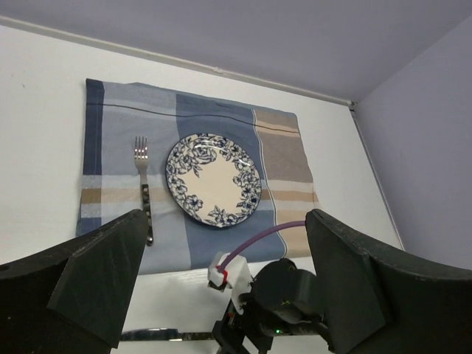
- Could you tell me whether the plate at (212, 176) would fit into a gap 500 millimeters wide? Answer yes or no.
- yes
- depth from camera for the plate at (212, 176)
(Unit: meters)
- 0.615 meters
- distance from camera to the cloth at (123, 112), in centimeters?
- 58.1 centimeters
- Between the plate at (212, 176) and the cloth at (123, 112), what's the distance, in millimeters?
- 221 millimeters
